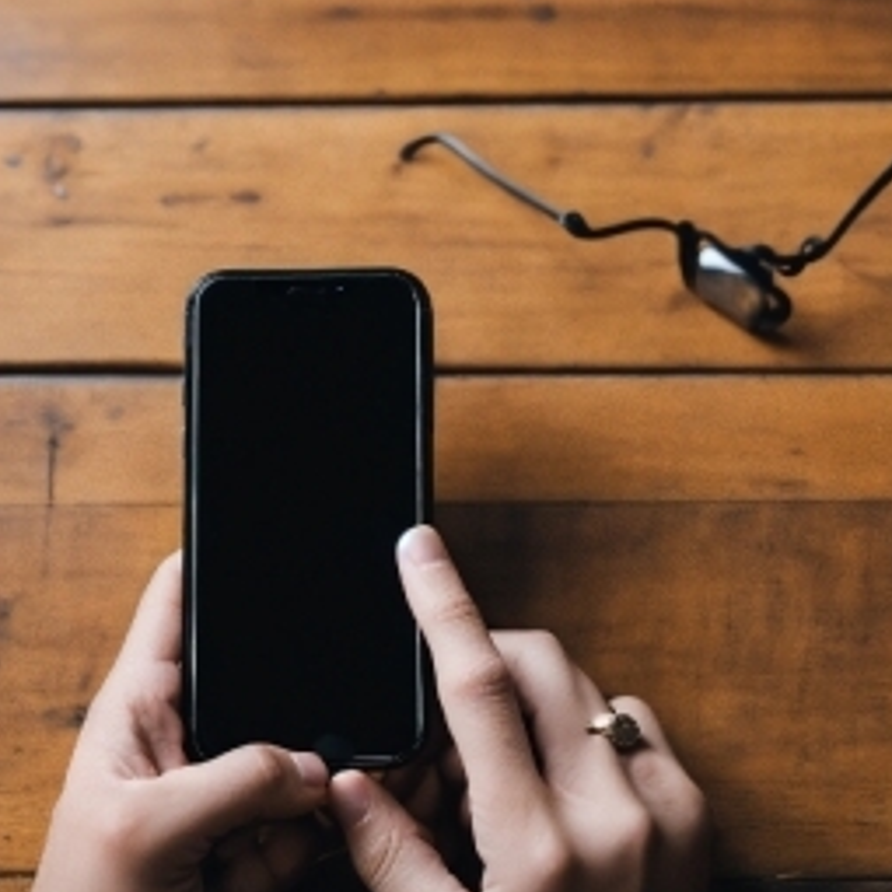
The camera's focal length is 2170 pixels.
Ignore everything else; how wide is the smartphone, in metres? 0.071 metres
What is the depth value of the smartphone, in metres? 0.638 metres
